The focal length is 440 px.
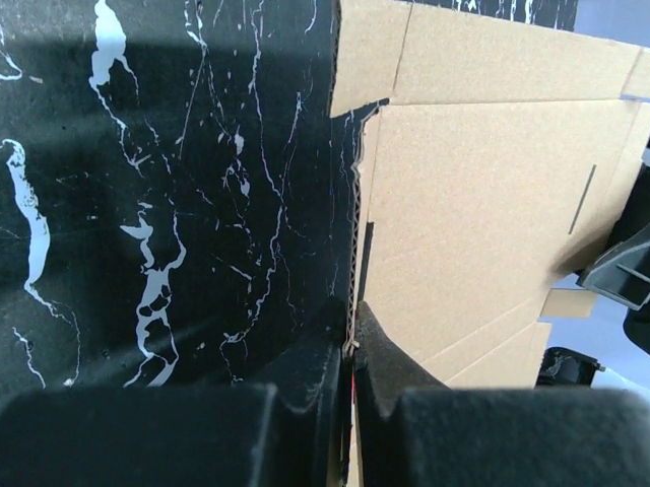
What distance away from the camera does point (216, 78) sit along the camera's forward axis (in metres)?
0.20

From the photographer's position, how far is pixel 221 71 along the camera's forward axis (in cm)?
19.8

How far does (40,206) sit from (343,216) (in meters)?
0.18

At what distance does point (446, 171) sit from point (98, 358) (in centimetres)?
16.2

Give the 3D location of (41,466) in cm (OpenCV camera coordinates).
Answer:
(-1.9, 1.5, 3.1)

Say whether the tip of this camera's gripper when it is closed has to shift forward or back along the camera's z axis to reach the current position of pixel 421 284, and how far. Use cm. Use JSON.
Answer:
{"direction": "forward", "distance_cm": 5.4}

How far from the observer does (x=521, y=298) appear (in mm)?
292

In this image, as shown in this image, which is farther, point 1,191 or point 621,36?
point 621,36

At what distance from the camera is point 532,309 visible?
1.032 ft

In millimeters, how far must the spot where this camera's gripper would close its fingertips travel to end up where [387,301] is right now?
45

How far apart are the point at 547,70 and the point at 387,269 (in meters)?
0.12

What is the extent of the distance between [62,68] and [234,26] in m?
0.08

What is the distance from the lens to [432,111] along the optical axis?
0.517 feet

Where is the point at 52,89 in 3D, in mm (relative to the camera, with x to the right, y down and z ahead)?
(-90, -51, 150)

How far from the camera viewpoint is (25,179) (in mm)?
150

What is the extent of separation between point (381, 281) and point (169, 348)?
0.11 m

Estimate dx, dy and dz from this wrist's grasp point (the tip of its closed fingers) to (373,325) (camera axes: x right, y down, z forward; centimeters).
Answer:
(0.4, 0.1, -4.0)

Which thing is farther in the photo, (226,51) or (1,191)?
(226,51)

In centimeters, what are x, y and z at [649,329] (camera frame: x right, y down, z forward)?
(31.1, 8.2, 39.6)

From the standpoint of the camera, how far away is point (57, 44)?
14.8cm

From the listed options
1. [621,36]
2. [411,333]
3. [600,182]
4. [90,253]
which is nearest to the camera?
[90,253]

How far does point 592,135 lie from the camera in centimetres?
24.4

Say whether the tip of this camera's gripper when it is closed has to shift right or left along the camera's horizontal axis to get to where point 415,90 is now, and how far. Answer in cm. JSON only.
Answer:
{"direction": "right", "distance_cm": 2.3}

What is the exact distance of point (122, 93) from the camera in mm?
168

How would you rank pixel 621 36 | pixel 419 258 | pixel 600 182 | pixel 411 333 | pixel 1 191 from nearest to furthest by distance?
pixel 1 191 < pixel 419 258 < pixel 411 333 < pixel 600 182 < pixel 621 36

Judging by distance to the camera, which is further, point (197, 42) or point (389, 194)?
point (197, 42)
